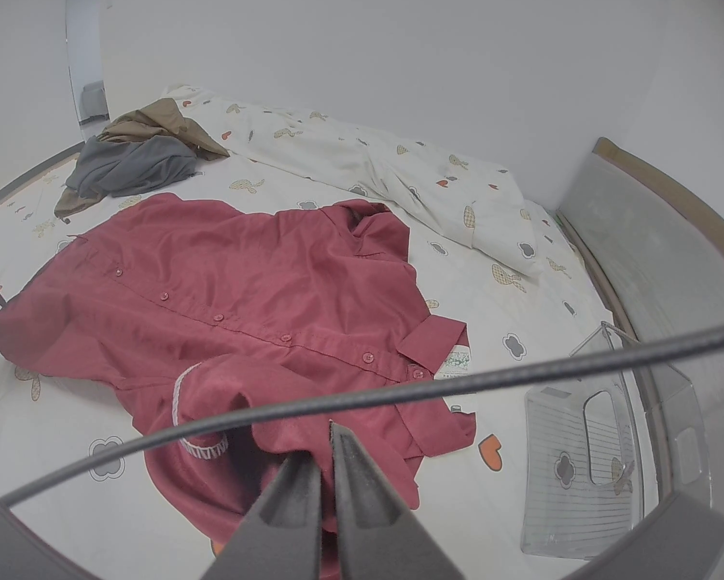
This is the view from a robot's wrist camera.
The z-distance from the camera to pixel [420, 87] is 81.2 centimeters.
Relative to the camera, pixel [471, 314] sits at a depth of 39.1 centimeters.
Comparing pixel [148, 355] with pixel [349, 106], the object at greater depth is pixel [349, 106].
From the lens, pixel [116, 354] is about 19.3 centimeters away.
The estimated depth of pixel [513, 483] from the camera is 21.6 centimeters.
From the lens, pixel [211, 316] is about 27.0 centimeters away.
